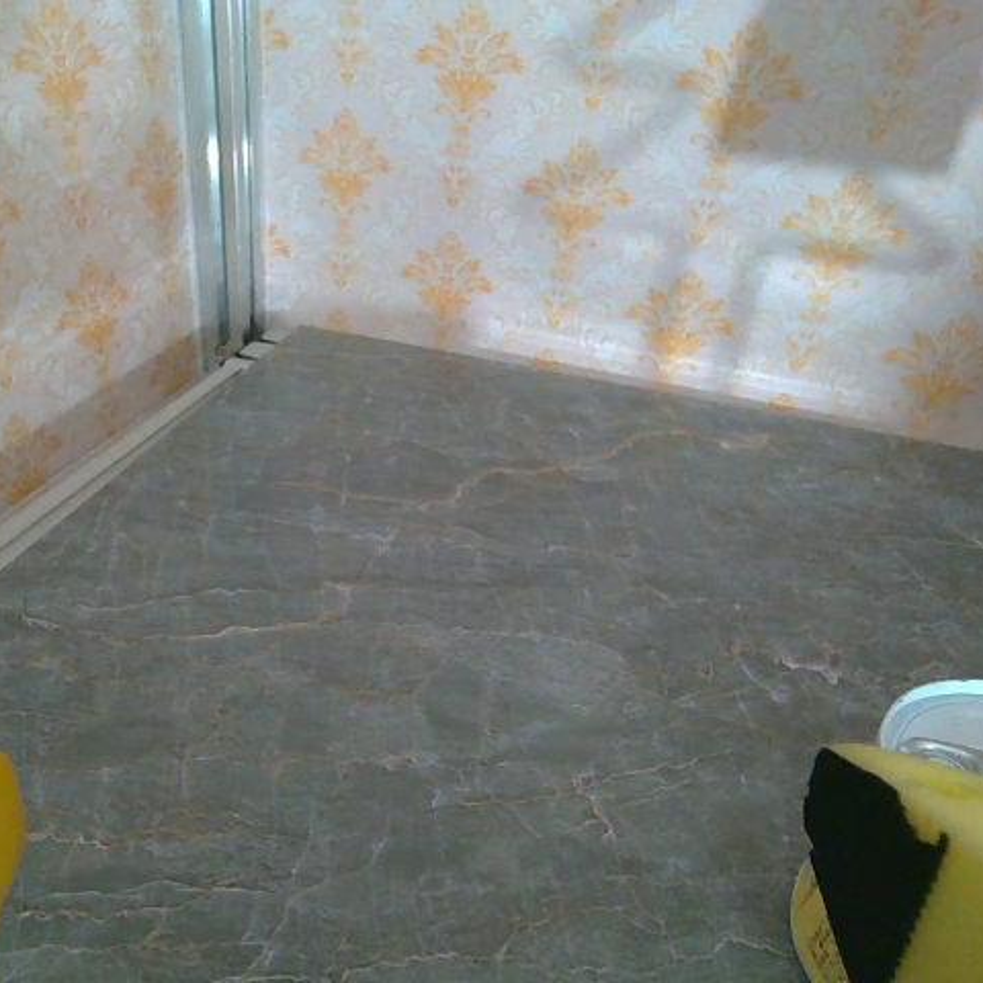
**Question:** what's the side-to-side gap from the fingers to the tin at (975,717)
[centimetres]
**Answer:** Probably 12.9 centimetres to the right.

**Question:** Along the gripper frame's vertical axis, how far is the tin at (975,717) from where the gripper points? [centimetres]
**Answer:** Shift 5.3 centimetres down.

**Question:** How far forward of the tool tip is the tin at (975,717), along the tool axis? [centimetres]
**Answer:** 7.3 centimetres ahead.

